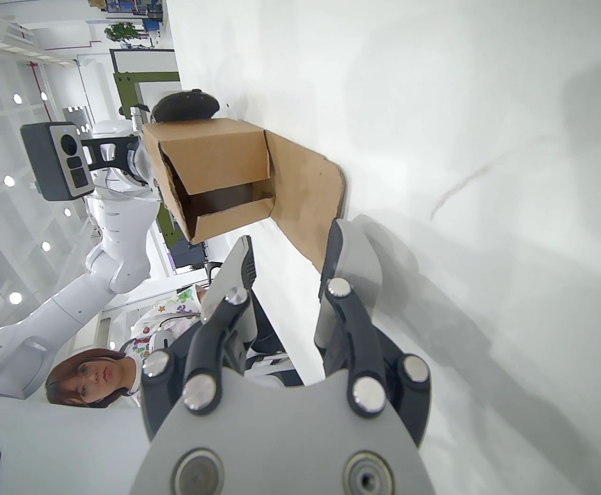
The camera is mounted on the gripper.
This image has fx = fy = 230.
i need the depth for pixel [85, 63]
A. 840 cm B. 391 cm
B. 391 cm
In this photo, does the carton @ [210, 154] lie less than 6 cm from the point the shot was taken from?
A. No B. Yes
A. No
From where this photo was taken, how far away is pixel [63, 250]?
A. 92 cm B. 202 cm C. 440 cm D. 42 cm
C. 440 cm
